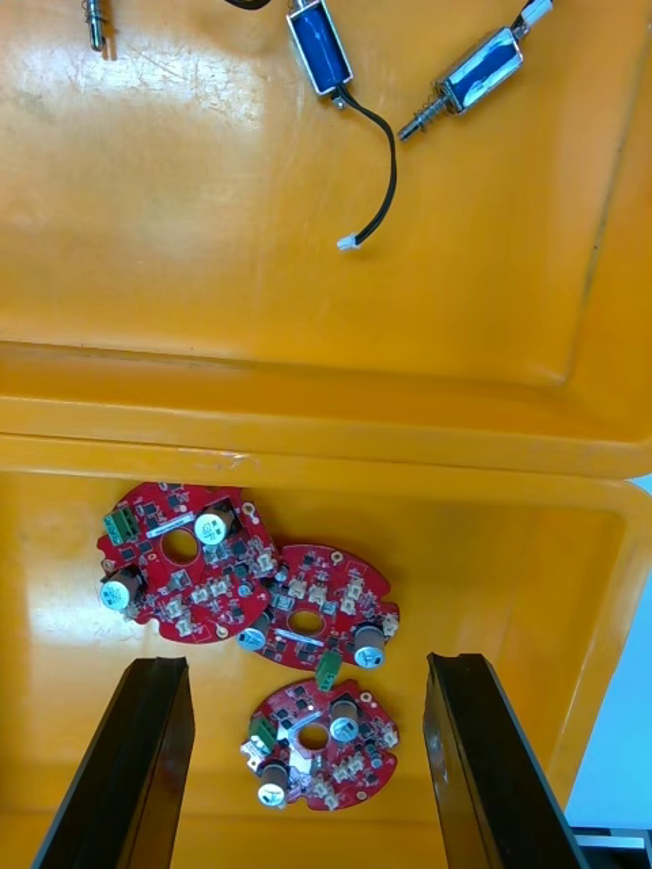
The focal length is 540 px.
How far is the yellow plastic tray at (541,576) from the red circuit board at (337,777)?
Somewhere around 17.6 cm.
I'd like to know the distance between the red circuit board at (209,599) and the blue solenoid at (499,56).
Best guess: 27.0 cm.
